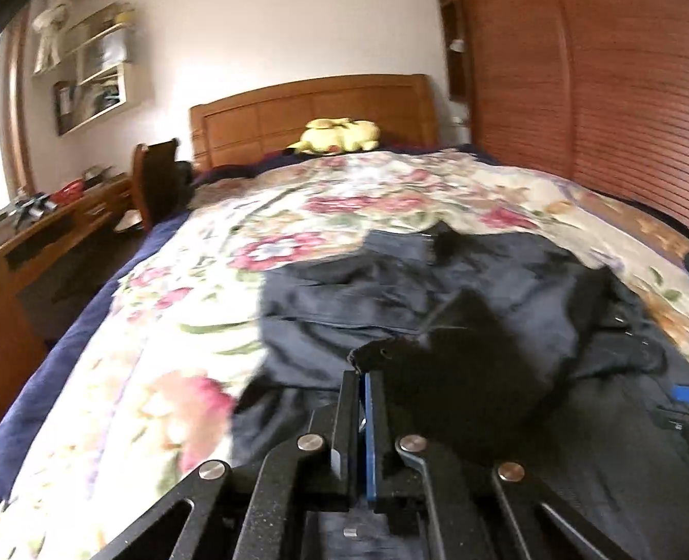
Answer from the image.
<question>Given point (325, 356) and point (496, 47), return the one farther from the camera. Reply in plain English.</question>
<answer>That would be point (496, 47).</answer>
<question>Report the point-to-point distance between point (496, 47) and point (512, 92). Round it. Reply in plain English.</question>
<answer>Straight line: 26 centimetres.</answer>
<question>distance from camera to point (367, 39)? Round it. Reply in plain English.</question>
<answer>It's 147 centimetres away.</answer>
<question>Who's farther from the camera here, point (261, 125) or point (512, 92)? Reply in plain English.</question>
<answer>Point (261, 125), I'd say.</answer>
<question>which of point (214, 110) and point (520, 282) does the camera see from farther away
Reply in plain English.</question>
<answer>It's point (214, 110).</answer>
